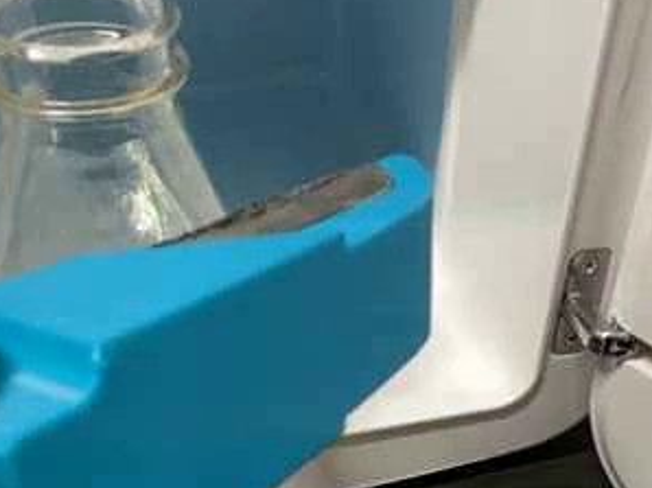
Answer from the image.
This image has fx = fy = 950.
In camera coordinates, the point at (x=440, y=40) has a depth of 11 in.
The depth at the point at (x=524, y=342) is 10 in.
The distance between the lens and the point at (x=449, y=279) is 12 in.
The point at (x=576, y=230) lies at roughly 9 in from the camera.
The estimated depth of the point at (x=71, y=206) from the camera is 7 in.
